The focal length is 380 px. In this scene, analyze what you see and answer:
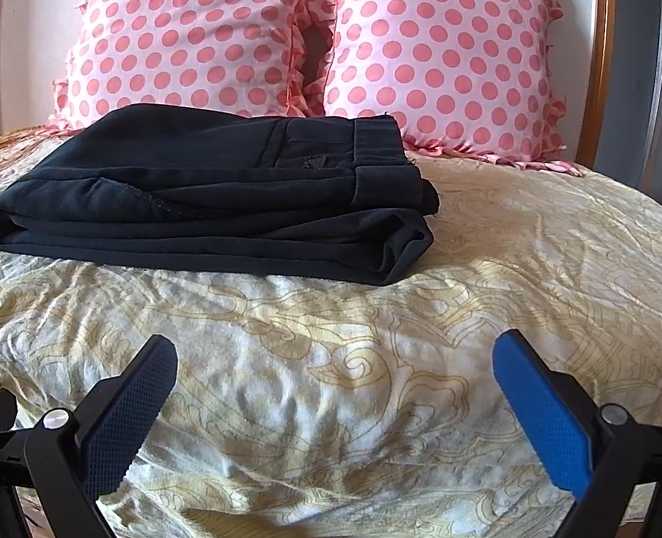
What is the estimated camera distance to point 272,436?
138 mm

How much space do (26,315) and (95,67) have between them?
0.541 m

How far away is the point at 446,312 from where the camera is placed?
0.610 feet

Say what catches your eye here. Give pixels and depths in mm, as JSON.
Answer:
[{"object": "bed", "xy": [553, 294], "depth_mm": 207}, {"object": "black pants", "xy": [213, 189], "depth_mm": 203}]

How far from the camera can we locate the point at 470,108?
1.636 feet

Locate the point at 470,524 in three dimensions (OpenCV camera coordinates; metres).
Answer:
(0.070, 0.134, 0.156)

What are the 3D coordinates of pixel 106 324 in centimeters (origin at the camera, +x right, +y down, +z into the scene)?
(-10.5, 2.9, 15.8)

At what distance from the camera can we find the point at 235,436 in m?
0.138

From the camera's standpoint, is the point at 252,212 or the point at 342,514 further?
the point at 252,212

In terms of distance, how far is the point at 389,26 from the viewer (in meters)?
0.475

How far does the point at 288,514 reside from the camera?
0.512 feet

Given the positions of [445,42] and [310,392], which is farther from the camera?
[445,42]

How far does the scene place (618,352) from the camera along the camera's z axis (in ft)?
0.533

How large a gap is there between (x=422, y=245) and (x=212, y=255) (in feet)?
0.379

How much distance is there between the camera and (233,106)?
1.706ft

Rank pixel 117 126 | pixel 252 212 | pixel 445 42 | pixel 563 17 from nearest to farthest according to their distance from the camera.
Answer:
pixel 252 212 < pixel 117 126 < pixel 445 42 < pixel 563 17

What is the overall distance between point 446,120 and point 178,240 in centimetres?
44.9

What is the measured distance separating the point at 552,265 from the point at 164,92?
1.835 feet
